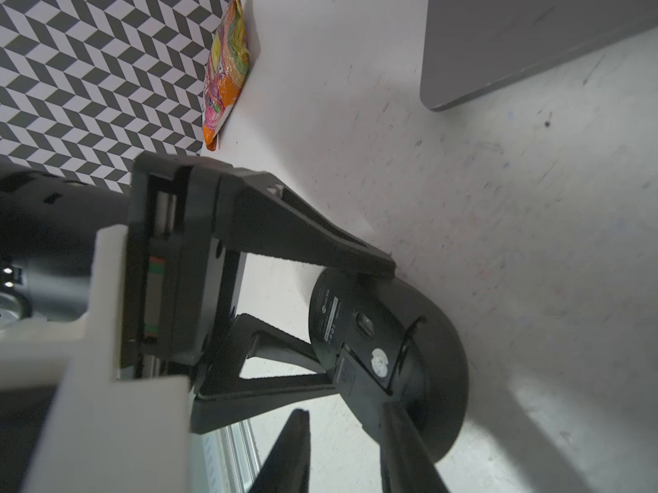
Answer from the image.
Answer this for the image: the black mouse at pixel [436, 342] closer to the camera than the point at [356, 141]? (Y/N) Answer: Y
